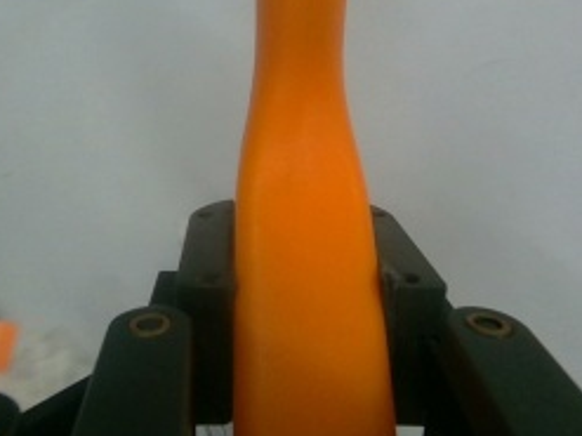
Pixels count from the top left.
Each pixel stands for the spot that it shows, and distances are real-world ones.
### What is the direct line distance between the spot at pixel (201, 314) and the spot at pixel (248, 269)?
approximately 10 millimeters

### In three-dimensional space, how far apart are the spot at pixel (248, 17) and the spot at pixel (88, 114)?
approximately 66 millimeters

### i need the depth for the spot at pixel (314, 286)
approximately 79 millimeters

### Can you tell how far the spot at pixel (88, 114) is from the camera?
approximately 170 millimeters

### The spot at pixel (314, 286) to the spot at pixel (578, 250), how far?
approximately 99 millimeters

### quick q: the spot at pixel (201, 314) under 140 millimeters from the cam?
yep

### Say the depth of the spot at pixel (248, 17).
approximately 180 millimeters

